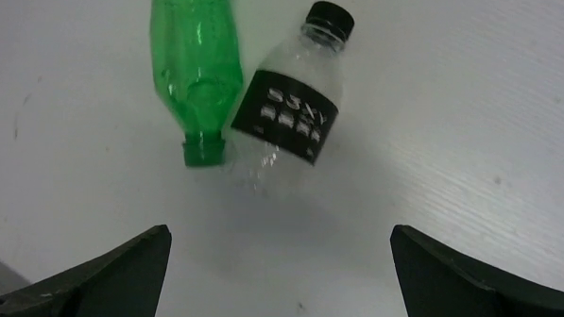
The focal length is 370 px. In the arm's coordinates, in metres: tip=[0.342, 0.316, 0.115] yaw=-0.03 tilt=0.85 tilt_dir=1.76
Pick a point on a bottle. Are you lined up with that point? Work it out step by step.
Bottle: at (196, 68)
Where the gripper would land if lowered straight down: (322, 203)
Error right in the image ≈ -0.081 m
Error up in the image ≈ 0.095 m
Image right, in the arm's axes = (cos(yaw), sin(yaw)) = (cos(-0.03), sin(-0.03)) = (1.000, -0.030)
Image up, in the arm's axes = (-sin(yaw), cos(yaw)) = (0.030, 1.000)
Move = error right · image right + error up · image up = -0.081 · (1.000, -0.030) + 0.095 · (0.030, 1.000) = (-0.078, 0.097) m
Target = tip + move = (0.342, 0.316) + (-0.078, 0.097) = (0.264, 0.413) m
Length of the move = √((-0.078)² + 0.097²) = 0.124 m
Lined up (within 0.02 m)? 0.124 ≥ 0.02, so no
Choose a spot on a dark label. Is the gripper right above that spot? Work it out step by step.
Dark label: at (282, 111)
Where the gripper would land if lowered straight down: (322, 203)
Error right in the image ≈ -0.015 m
Error up in the image ≈ 0.059 m
Image right, in the arm's axes = (cos(yaw), sin(yaw)) = (cos(-0.03), sin(-0.03)) = (1.000, -0.030)
Image up, in the arm's axes = (-sin(yaw), cos(yaw)) = (0.030, 1.000)
Move = error right · image right + error up · image up = -0.015 · (1.000, -0.030) + 0.059 · (0.030, 1.000) = (-0.013, 0.059) m
Target = tip + move = (0.342, 0.316) + (-0.013, 0.059) = (0.329, 0.375) m
Length of the move = √((-0.013)² + 0.059²) = 0.060 m
Lined up (within 0.02 m)? 0.060 ≥ 0.02, so no
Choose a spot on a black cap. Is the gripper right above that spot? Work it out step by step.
Black cap: at (327, 14)
Where the gripper would land if lowered straight down: (322, 203)
Error right in the image ≈ 0.008 m
Error up in the image ≈ 0.124 m
Image right, in the arm's axes = (cos(yaw), sin(yaw)) = (cos(-0.03), sin(-0.03)) = (1.000, -0.030)
Image up, in the arm's axes = (-sin(yaw), cos(yaw)) = (0.030, 1.000)
Move = error right · image right + error up · image up = 0.008 · (1.000, -0.030) + 0.124 · (0.030, 1.000) = (0.012, 0.124) m
Target = tip + move = (0.342, 0.316) + (0.012, 0.124) = (0.354, 0.440) m
Length of the move = √(0.012² + 0.124²) = 0.125 m
Lined up (within 0.02 m)? 0.125 ≥ 0.02, so no
